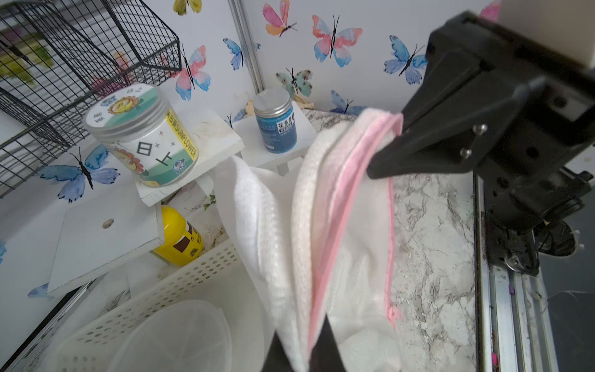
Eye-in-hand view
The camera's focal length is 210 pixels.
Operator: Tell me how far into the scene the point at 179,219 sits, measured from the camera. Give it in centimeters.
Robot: It's roughly 38.3 cm from the lens.
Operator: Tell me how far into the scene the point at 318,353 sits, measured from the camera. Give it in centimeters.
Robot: 6.2 cm.
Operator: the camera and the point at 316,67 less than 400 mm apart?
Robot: no
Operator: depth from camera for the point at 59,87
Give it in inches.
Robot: It's about 14.7 in away.
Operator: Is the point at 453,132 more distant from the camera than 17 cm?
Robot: no
